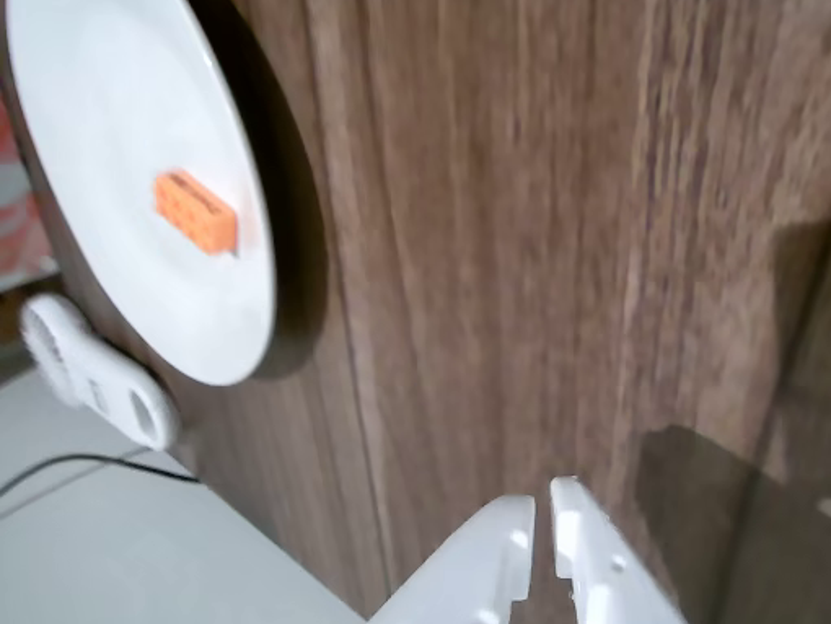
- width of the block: 2 cm
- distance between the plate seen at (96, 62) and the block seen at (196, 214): 9 cm
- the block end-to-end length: 4 cm
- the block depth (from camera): 22 cm
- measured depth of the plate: 25 cm
